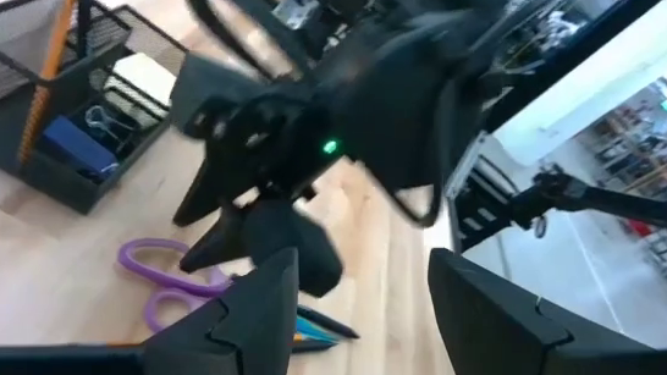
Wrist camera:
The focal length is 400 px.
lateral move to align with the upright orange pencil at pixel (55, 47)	left by 8.0 in
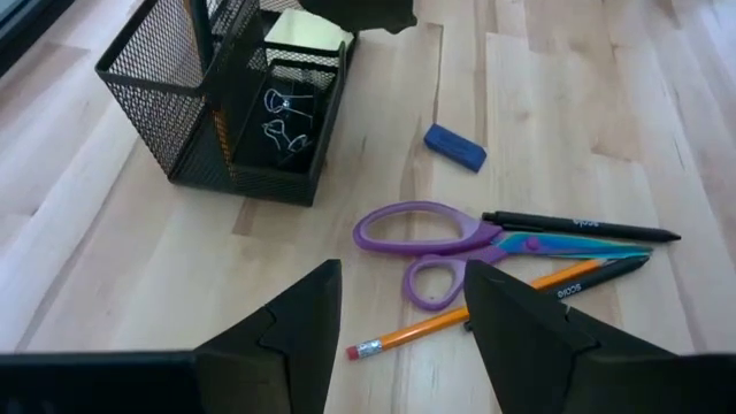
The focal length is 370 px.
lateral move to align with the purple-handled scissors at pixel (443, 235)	right by 1.5 in
